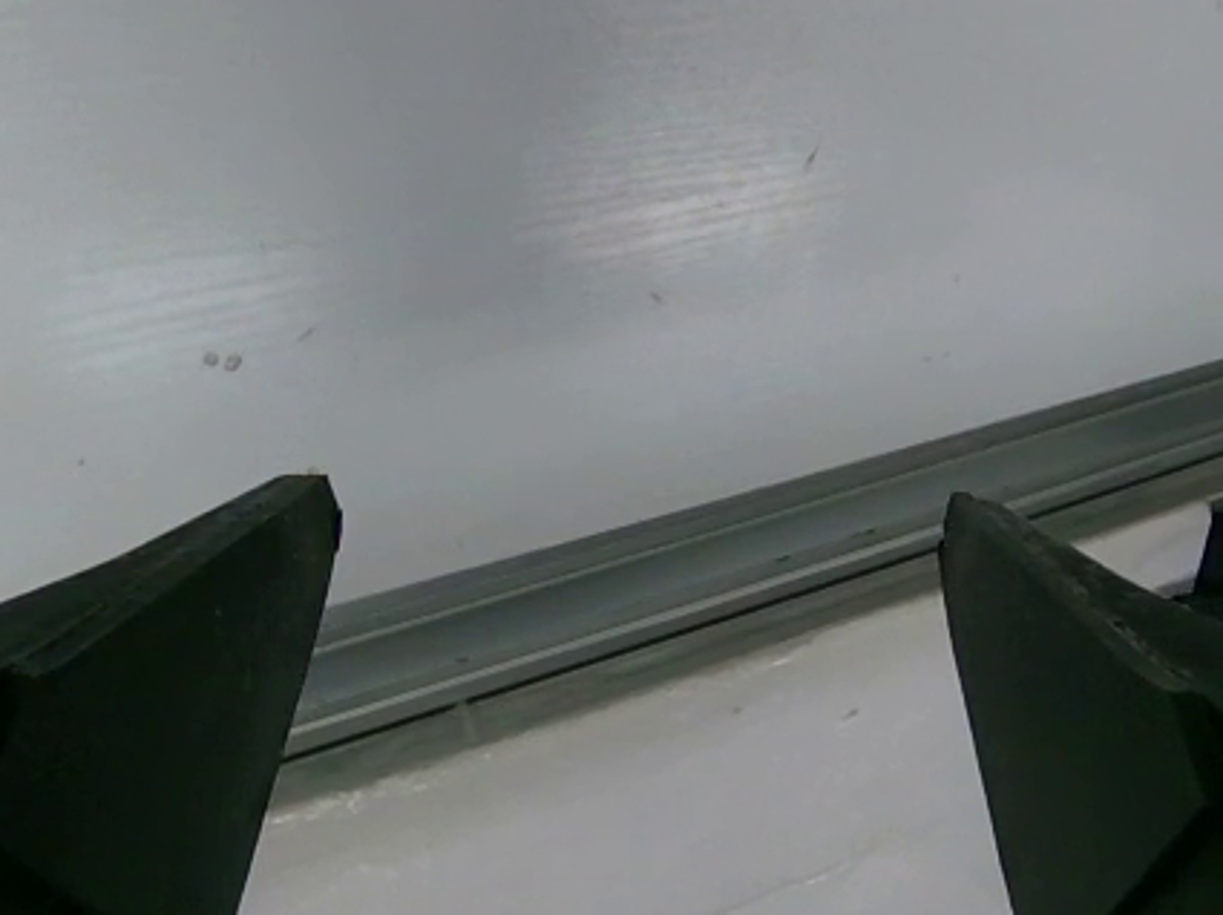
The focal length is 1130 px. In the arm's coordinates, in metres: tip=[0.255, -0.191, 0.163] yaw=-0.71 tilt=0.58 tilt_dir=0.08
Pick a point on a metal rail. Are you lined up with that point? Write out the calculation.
Metal rail: at (1100, 461)
Where the gripper would land: (390, 186)
Error right in the image: about 0.263 m
Error up in the image: about -0.146 m
Image right, in the arm's axes = (cos(yaw), sin(yaw)) = (cos(-0.71), sin(-0.71)) = (0.758, -0.652)
Image up, in the arm's axes = (-sin(yaw), cos(yaw)) = (0.652, 0.758)
Move = error right * image right + error up * image up = 0.263 * (0.758, -0.652) + (-0.146) * (0.652, 0.758) = (0.104, -0.282) m
New position = tip + move = (0.255, -0.191) + (0.104, -0.282) = (0.359, -0.473) m
Distance to move = sqrt(0.104^2 + (-0.282)^2) = 0.301 m
Lined up (within 0.02 m)? 0.301 >= 0.02, so no
